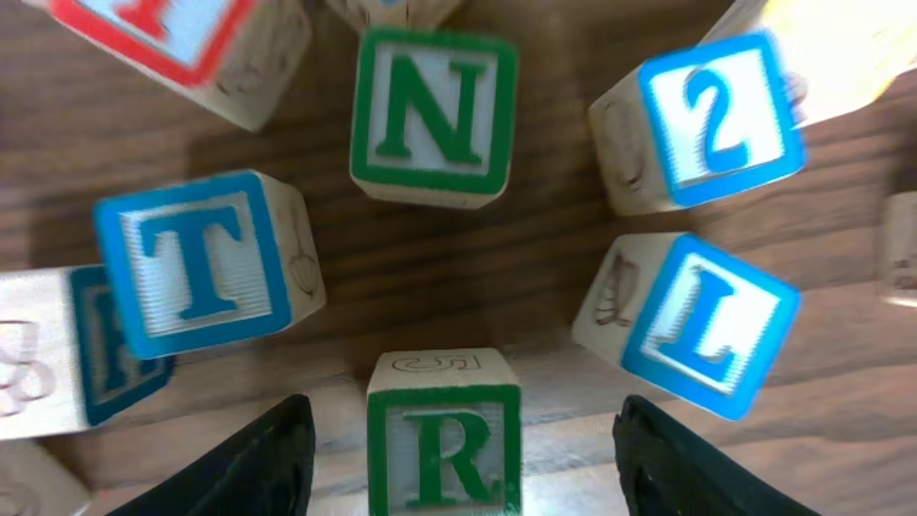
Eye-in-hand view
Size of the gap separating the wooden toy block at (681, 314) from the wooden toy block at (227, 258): 61mm
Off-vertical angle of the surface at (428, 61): 90 degrees
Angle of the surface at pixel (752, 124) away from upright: 90 degrees
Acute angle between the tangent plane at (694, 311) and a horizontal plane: 1 degree
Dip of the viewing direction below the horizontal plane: 85 degrees
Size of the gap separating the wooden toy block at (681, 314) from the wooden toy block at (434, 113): 34mm
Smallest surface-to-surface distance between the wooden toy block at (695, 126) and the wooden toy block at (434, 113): 23mm
